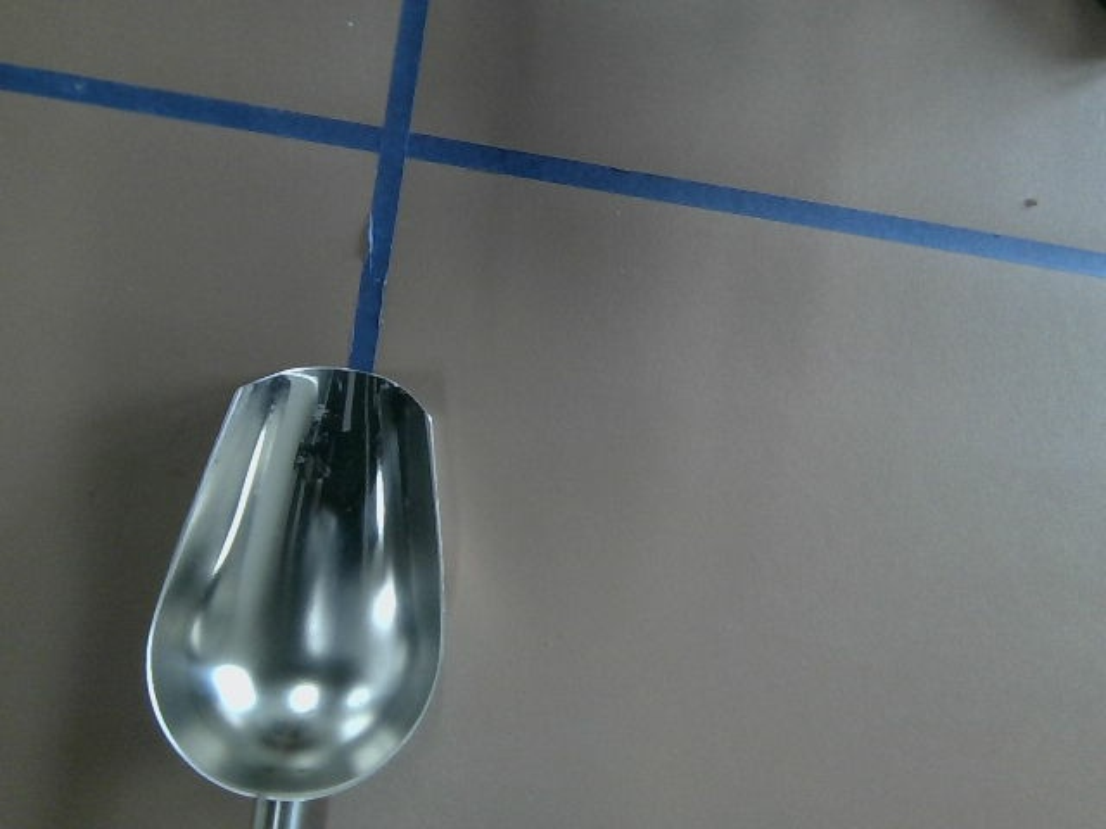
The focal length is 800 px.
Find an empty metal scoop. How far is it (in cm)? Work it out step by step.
Pixel: (303, 588)
Endpoints: (245, 795), (384, 378)
Size in pixels = √((384 - 245)² + (795 - 378)²) = 440 px
Real size ≈ 14.9 cm
Distance = focal length × real size / size in pixels = 800 × 14.9 / 440 = 27.1 cm
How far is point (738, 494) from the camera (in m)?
0.322
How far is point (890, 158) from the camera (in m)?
0.324
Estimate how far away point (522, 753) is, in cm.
31.8
